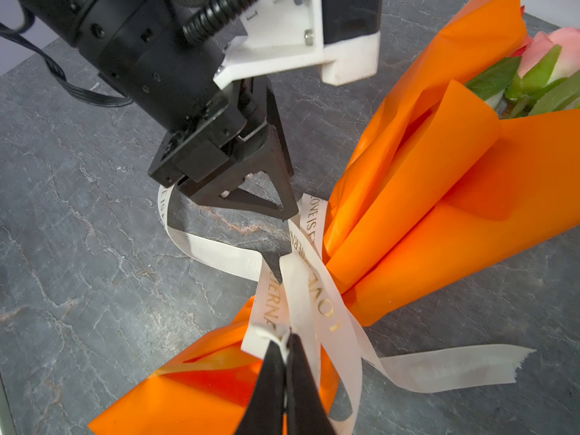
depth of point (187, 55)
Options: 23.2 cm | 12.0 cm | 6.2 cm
12.0 cm
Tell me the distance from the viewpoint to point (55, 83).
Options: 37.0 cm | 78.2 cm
37.0 cm
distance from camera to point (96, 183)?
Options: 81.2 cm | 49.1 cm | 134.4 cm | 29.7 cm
29.7 cm
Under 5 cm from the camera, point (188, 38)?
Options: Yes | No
No
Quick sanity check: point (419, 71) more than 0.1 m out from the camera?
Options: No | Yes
Yes
